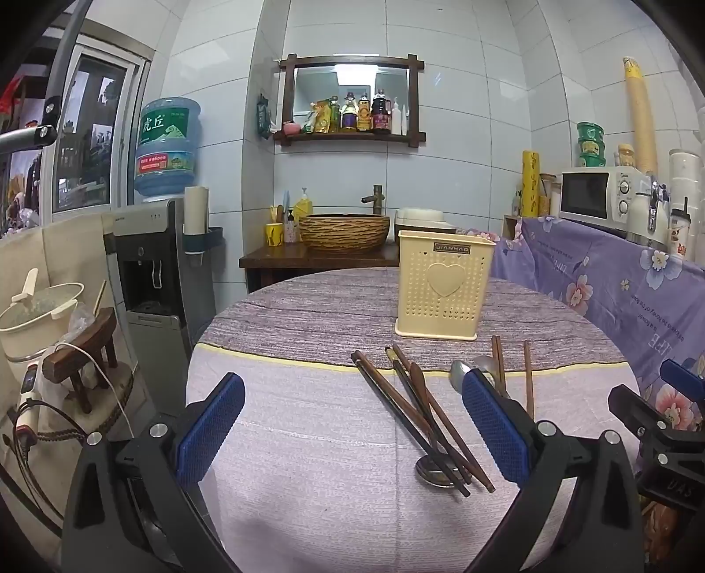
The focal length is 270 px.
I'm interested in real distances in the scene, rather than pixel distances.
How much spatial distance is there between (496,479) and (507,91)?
71.76 inches

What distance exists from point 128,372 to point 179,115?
0.862 meters

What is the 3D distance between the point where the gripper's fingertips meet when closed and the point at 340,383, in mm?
183

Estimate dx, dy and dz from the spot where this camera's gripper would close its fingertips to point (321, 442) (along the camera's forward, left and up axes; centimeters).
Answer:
(8.6, 2.8, -9.7)

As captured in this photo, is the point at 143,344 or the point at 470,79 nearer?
the point at 143,344

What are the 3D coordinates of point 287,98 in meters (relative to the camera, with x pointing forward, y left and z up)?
(1.127, 0.349, 1.049)

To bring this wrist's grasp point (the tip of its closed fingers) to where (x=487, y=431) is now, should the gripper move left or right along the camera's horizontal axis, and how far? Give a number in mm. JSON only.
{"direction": "right", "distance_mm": 48}

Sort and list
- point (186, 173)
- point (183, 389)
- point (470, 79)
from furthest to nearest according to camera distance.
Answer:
point (470, 79) → point (183, 389) → point (186, 173)

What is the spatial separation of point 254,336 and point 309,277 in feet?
1.084

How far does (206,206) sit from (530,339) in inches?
38.62

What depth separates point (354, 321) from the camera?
46.4 centimetres

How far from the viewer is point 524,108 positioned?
3.572ft

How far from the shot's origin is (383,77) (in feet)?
3.625

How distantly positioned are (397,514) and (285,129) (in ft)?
4.704

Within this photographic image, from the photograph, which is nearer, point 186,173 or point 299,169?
point 186,173

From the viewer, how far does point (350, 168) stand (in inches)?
50.48

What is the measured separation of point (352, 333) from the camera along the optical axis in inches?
16.43

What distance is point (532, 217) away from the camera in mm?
1104

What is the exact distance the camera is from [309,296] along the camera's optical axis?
22.45 inches

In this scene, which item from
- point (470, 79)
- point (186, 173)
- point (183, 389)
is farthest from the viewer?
point (470, 79)

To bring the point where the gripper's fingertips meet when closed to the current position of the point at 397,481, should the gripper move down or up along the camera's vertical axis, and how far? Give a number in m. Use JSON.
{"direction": "down", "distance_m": 0.112}

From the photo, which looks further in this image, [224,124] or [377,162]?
[377,162]

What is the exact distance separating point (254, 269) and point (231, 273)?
10.2cm

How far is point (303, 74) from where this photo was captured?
1.106m

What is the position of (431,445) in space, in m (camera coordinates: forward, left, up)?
(0.209, -0.070, -0.134)

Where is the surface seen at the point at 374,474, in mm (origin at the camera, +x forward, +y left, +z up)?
(184, -17, -144)

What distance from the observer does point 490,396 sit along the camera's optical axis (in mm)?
83
